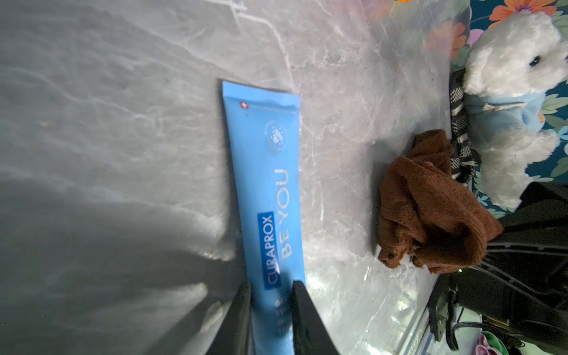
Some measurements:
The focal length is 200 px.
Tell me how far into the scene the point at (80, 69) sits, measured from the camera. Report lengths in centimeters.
The point at (80, 69) sits about 6.4cm away.
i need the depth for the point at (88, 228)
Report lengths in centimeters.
Somewhere near 6.7cm.
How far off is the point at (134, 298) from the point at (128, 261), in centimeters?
My estimate is 1.4cm.
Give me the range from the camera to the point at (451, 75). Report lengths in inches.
Estimated at 13.4in.
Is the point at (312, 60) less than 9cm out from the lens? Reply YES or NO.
NO
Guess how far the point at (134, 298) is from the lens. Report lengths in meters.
0.075m from the camera.
